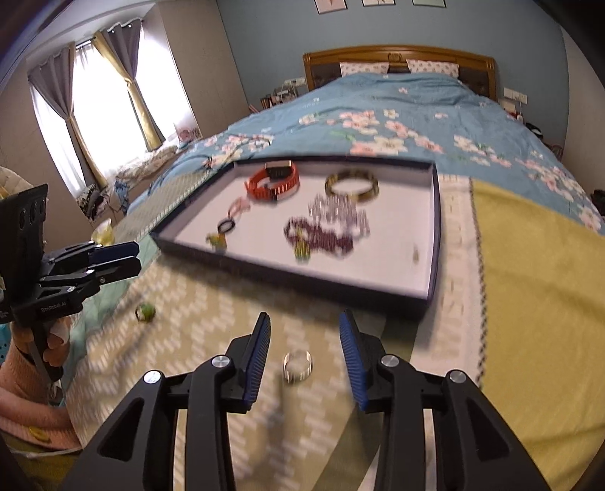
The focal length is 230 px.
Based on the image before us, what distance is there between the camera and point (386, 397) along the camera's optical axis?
2.51 inches

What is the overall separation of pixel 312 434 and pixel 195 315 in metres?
0.13

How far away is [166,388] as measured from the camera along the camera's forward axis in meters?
0.06

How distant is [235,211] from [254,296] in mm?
137

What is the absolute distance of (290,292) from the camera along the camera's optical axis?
0.18 metres

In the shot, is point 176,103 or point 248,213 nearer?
point 248,213

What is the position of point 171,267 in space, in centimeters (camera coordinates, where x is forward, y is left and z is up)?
(23.2, 14.9, -0.7)

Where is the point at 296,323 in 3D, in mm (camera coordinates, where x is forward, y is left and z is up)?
(158, 5, -43)

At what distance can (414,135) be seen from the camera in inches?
21.81

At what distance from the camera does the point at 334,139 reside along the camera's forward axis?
1.654ft

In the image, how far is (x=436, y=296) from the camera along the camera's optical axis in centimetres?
14.6

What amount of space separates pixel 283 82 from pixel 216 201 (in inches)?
100.50

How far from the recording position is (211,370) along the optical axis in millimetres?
71

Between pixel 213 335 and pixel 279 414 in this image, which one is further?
pixel 213 335

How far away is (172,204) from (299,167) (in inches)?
9.20

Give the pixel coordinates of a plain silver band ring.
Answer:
[298, 365]

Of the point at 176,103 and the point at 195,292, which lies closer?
the point at 195,292

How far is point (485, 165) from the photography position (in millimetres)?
403
